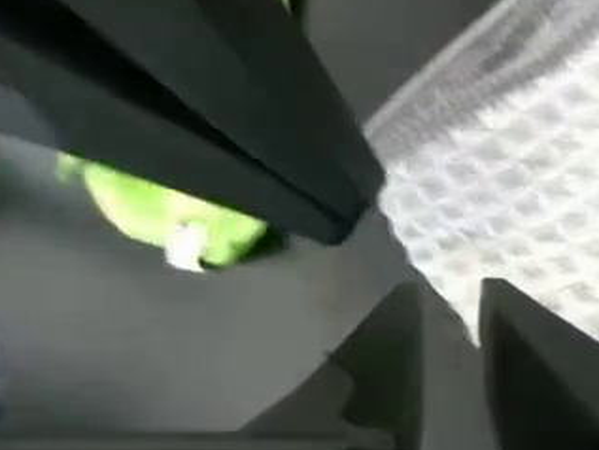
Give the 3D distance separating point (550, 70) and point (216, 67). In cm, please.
about 10.6 cm
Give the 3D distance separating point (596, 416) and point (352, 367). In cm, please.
about 2.7 cm
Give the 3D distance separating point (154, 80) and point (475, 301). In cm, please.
about 11.4 cm
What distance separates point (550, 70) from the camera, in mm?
about 147 mm
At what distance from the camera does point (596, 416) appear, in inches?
about 2.3 in
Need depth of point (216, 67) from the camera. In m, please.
about 0.074 m
